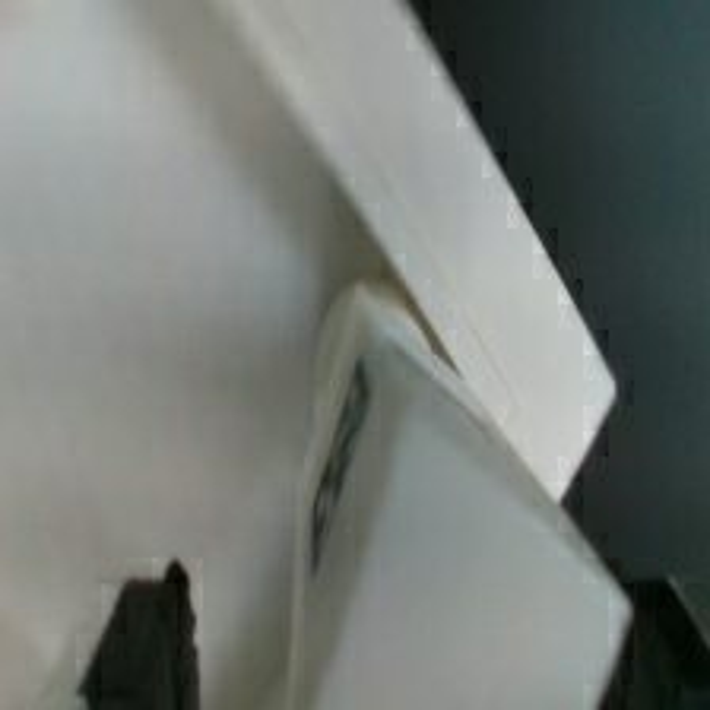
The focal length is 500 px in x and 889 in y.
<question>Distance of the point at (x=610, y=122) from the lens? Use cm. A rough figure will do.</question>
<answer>about 16 cm</answer>
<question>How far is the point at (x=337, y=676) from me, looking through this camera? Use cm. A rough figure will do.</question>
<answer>about 6 cm</answer>
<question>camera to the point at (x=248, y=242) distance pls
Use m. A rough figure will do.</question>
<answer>about 0.15 m</answer>
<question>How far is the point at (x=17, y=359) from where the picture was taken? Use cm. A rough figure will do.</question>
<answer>about 14 cm</answer>
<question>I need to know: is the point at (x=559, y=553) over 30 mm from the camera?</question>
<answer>yes</answer>
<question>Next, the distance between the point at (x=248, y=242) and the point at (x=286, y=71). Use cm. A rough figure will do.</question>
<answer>about 4 cm</answer>
